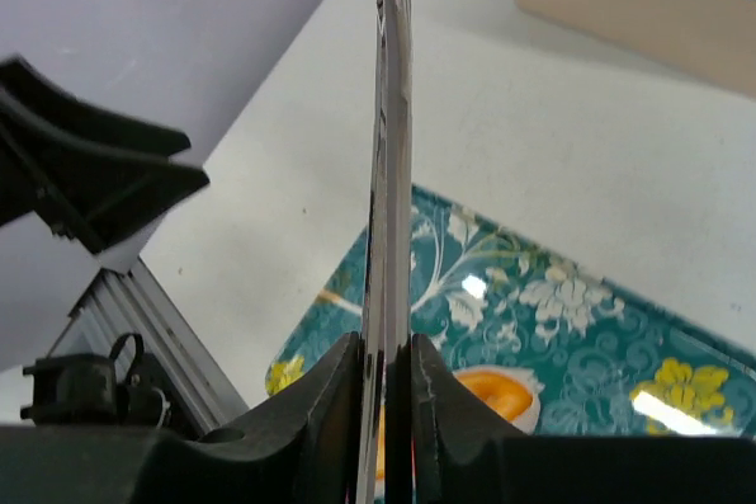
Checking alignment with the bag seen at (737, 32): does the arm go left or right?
right

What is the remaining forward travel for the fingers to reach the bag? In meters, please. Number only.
0.286

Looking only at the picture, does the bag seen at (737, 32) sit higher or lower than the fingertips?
higher

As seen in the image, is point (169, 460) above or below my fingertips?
below

